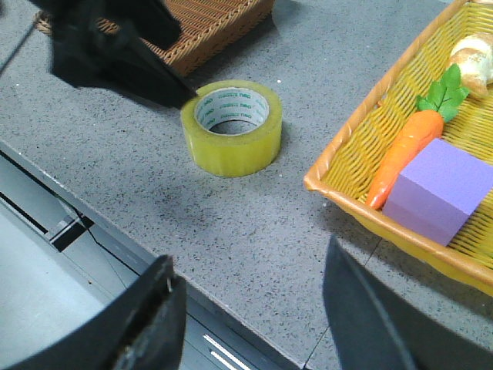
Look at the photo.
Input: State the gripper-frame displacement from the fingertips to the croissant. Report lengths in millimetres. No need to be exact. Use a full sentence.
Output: The gripper-frame move from the fingertips to the croissant is 255 mm right, 48 mm up and 363 mm forward.
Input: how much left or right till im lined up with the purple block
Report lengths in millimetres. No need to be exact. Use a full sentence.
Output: Relative to the jaws, the side-to-side position of the purple block is 152 mm right.
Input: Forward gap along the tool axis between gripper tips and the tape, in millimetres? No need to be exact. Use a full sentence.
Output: The remaining forward travel before the fingers are even with the tape is 273 mm.
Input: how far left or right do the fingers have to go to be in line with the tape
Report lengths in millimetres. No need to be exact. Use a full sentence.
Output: Centering the tool tip on the tape calls for a sideways translation of 9 mm left.
